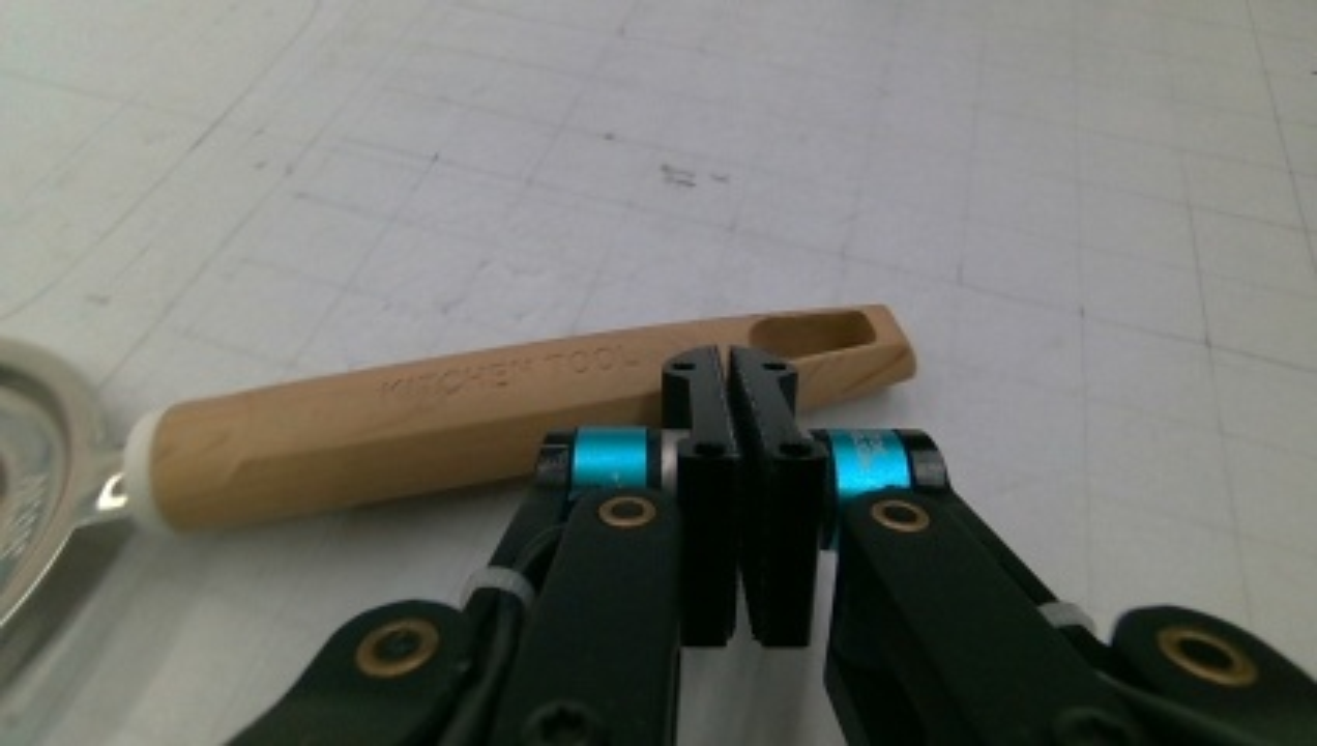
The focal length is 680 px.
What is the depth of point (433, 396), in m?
0.105
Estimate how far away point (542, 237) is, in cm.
14.5
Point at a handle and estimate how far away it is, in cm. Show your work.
Position in the image: (427, 427)
Edge pixels: (125, 477), (909, 344)
Span in the image = √((909 - 125)² + (477 - 344)²) = 795 px
Real span ≈ 11.9 cm
Depth = focal length · real span / span in the image = 680 · 11.9 / 795 = 10.2 cm
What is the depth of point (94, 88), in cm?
16.9
